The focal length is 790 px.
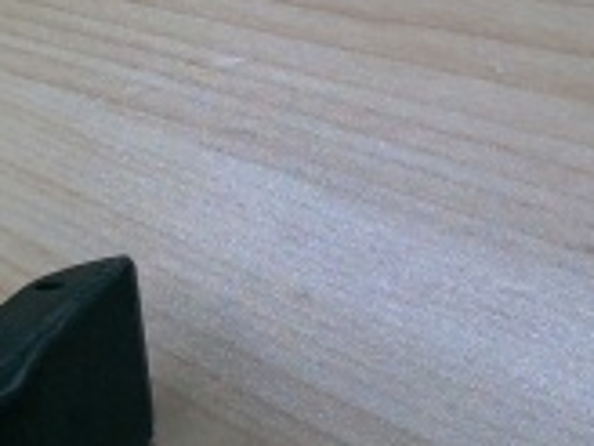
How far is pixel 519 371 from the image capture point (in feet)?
0.324

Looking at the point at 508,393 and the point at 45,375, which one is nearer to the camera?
the point at 45,375

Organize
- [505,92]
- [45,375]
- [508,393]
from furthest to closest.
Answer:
[505,92]
[508,393]
[45,375]

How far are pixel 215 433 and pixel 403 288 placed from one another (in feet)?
0.102

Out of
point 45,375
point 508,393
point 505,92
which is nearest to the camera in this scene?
point 45,375

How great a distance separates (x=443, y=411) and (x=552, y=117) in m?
0.050

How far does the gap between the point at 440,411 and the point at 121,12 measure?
0.086m

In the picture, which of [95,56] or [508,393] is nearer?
[508,393]

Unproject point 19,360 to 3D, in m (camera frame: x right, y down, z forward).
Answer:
(-0.023, 0.012, 0.069)

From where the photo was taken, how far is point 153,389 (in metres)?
0.105

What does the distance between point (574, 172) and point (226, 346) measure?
5.6 cm

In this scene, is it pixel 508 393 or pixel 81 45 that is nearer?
pixel 508 393

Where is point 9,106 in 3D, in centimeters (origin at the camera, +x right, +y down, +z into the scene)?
(-4.4, -1.8, 13.2)

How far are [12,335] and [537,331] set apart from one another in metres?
0.064

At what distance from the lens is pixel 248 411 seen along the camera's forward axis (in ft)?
0.332

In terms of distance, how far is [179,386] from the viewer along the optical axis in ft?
0.343

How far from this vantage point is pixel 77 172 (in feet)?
0.406

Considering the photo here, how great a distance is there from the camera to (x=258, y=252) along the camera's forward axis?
0.371ft

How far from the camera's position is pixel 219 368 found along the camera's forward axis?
0.344ft

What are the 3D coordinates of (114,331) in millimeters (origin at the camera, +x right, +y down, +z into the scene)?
(-18, 11, 83)

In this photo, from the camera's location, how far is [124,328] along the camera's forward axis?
0.281 feet

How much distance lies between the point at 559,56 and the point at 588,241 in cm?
3.4

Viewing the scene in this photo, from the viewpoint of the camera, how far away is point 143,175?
0.122 metres
